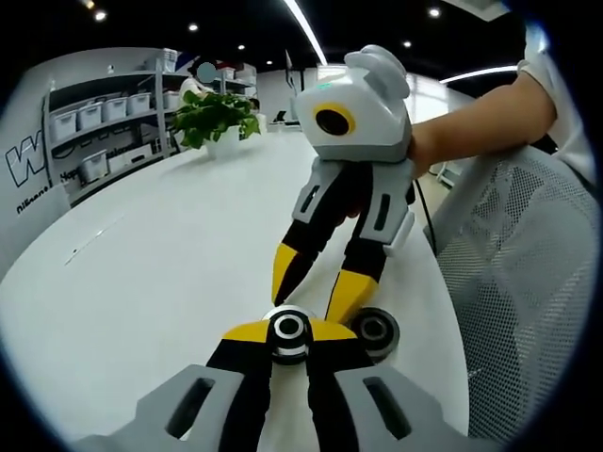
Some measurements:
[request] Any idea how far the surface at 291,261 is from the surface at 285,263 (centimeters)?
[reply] 0.5 cm
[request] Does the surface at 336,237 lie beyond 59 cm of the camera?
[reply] No
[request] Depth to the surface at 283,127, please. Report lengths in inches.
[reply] 71.2 in
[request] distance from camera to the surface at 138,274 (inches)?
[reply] 7.1 in
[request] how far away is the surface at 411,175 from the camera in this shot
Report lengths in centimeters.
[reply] 11.8 cm
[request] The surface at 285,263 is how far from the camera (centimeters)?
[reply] 15.2 cm
